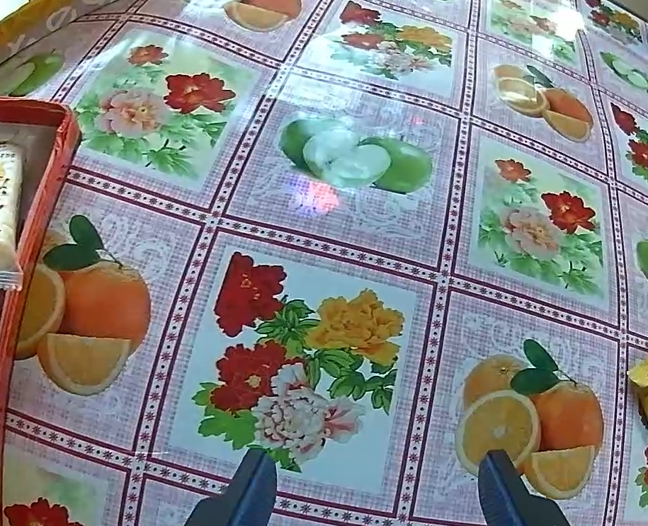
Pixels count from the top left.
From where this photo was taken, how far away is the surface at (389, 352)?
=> Somewhere near 19.9 centimetres.
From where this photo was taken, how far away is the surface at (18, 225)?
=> Somewhere near 15.4 centimetres.
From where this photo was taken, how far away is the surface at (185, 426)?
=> Somewhere near 17.6 centimetres.
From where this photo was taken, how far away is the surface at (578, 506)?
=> Somewhere near 17.1 centimetres.
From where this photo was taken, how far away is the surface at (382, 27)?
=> Somewhere near 30.5 centimetres.
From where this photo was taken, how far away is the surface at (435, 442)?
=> Somewhere near 18.3 centimetres.
